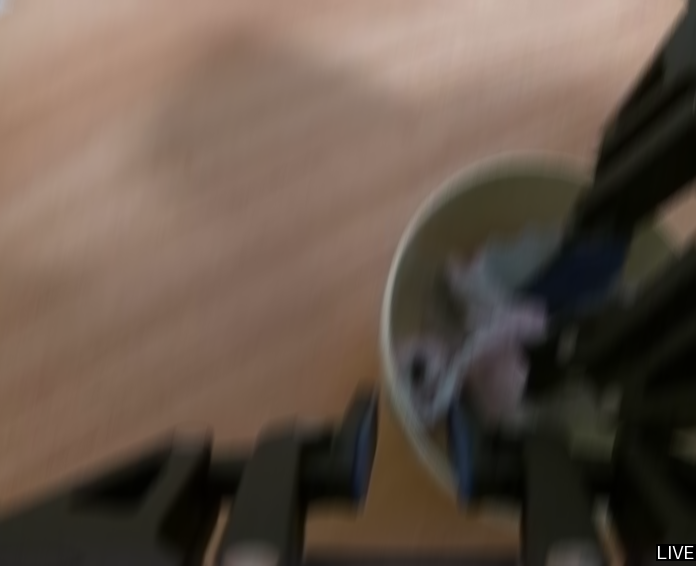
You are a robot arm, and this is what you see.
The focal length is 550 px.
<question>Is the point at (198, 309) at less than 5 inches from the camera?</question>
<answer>No</answer>
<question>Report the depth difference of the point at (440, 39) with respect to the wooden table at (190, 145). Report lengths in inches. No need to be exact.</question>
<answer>2 inches</answer>
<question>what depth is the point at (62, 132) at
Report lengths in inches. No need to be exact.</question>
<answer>9 inches</answer>
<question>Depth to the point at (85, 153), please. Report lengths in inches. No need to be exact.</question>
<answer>9 inches</answer>
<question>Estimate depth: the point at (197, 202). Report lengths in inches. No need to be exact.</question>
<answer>9 inches</answer>
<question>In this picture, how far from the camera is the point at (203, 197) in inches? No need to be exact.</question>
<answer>9 inches</answer>
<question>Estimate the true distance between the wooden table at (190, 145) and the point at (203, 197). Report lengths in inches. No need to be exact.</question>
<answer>1 inch</answer>
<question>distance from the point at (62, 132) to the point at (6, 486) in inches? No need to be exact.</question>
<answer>6 inches</answer>
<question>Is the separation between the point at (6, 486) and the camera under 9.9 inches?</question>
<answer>Yes</answer>
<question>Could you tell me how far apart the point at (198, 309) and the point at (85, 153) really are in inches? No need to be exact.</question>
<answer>4 inches</answer>
